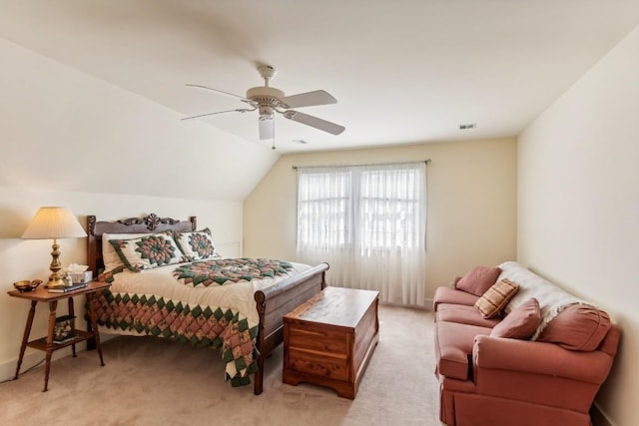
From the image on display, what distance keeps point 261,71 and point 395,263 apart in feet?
11.6

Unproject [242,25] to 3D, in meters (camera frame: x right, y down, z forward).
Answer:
(-0.46, -1.12, 1.87)

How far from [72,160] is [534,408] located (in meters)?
4.24

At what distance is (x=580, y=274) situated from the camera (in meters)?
2.55

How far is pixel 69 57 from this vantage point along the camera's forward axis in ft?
7.37

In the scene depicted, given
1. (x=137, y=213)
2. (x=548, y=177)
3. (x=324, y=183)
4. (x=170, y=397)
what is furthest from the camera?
(x=324, y=183)

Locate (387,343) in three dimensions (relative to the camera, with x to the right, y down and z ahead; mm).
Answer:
(765, 1464, 3506)

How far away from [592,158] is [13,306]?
498cm

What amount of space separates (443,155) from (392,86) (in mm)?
2388

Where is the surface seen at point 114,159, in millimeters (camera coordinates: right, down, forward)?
(-2190, -576, 3344)

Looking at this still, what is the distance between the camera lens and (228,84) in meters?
2.68

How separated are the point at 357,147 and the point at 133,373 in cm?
410

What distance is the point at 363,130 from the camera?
13.5 ft

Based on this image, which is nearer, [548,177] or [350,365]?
[350,365]

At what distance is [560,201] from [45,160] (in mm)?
4747

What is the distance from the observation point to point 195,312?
2762 millimetres

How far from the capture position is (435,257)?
479 cm

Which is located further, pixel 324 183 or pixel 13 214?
pixel 324 183

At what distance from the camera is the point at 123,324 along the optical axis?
308 centimetres

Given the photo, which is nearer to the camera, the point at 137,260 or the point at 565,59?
the point at 565,59

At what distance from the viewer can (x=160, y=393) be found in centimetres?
251

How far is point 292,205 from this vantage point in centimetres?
569

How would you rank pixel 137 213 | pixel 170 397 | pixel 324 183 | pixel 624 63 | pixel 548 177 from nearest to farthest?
pixel 624 63 < pixel 170 397 < pixel 548 177 < pixel 137 213 < pixel 324 183
